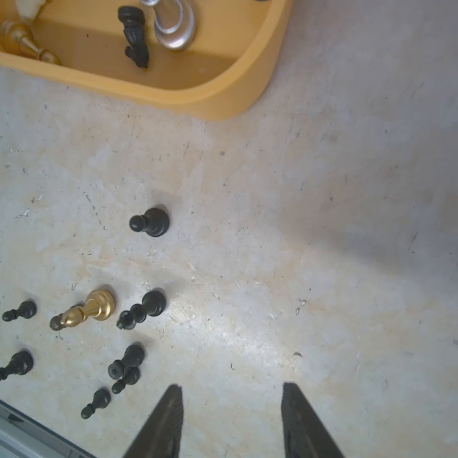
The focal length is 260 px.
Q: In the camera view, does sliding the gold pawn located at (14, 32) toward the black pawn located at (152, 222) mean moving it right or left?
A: right
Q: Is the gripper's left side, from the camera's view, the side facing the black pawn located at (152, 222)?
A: yes
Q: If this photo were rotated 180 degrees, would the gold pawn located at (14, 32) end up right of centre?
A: yes
